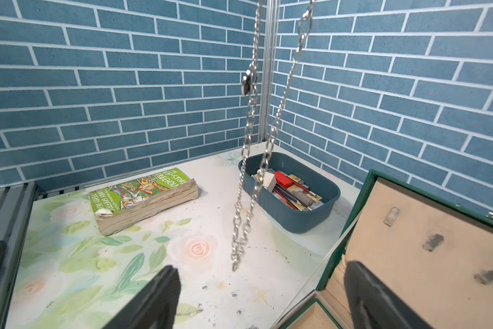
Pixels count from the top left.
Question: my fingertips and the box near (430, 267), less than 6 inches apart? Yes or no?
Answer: No

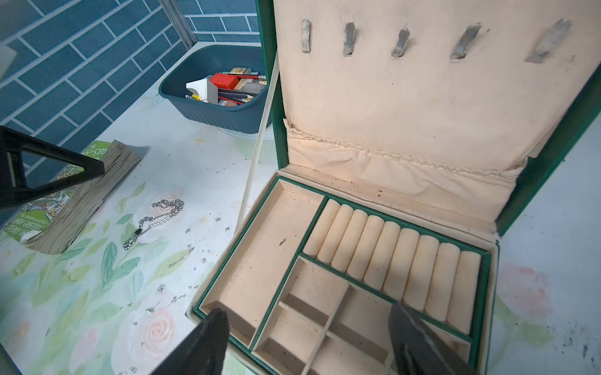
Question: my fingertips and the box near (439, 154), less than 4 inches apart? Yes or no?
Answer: No

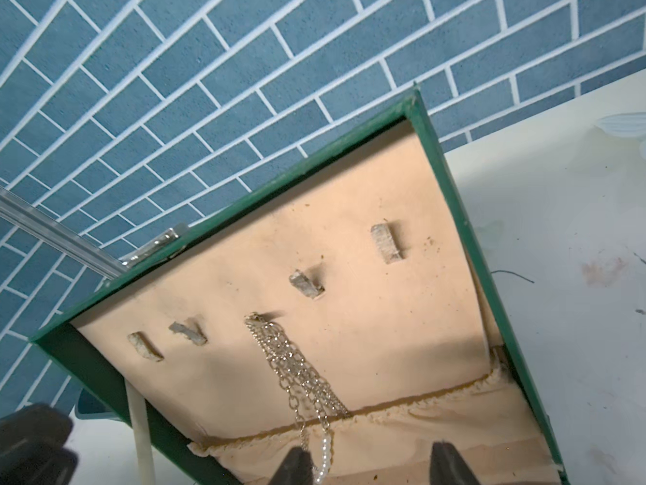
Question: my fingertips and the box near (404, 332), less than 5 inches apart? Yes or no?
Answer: Yes

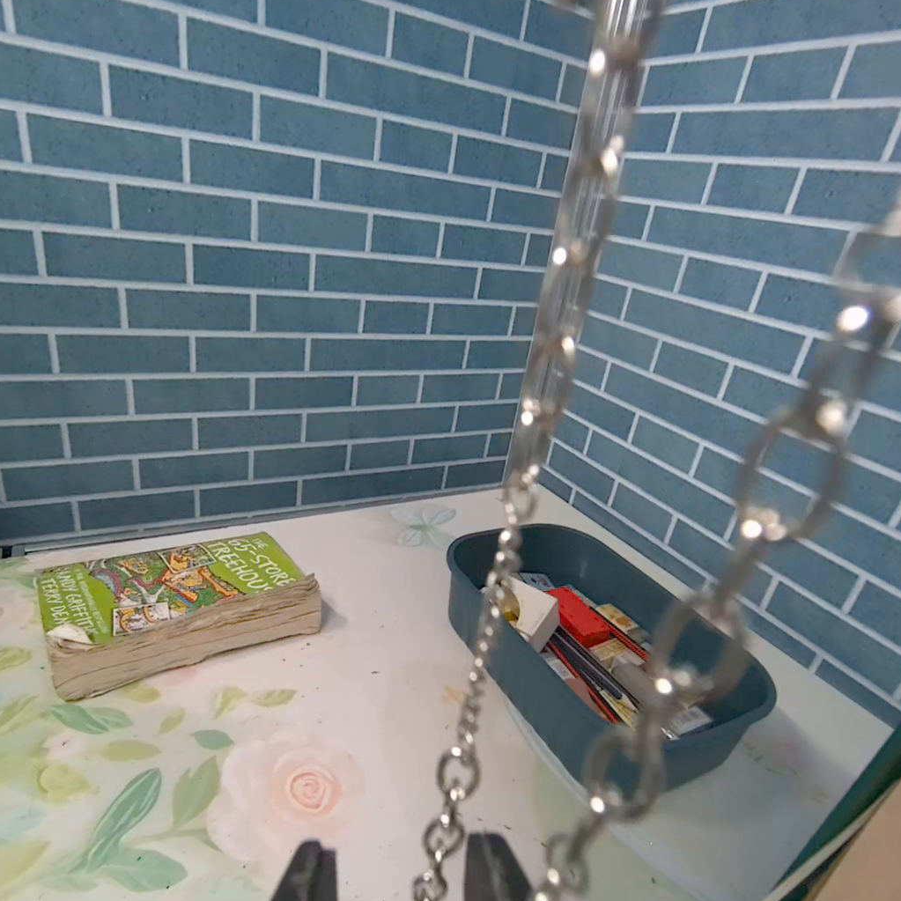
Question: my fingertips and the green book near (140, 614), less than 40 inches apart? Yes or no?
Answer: Yes

